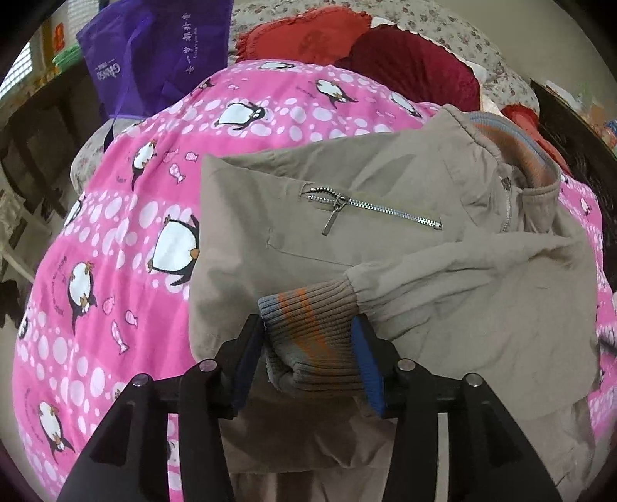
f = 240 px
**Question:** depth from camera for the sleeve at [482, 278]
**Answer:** Roughly 127 millimetres.

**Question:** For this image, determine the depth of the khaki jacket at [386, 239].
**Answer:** Around 152 millimetres.

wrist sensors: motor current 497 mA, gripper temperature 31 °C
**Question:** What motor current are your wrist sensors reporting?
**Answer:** The motor current is 497 mA.

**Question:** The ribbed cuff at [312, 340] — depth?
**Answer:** That's 110 millimetres.

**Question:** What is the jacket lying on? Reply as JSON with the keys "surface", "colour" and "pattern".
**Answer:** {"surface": "fabric cover", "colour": "pink", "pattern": "penguins, fish and pale spots"}

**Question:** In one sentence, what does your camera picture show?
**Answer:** It shows your two black gripper fingers at the cuff of a khaki jacket spread out on pink penguin-print fabric.

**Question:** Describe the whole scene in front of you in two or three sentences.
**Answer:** A khaki jacket with a zipped chest pocket lies on pink fabric printed with penguins and pale spots, and two black gripper fingers are at the striped ribbed end of one of its sleeves. Behind it are red and dark red cushions against a floral-patterned backrest. A purple bag with white writing is at the upper left.

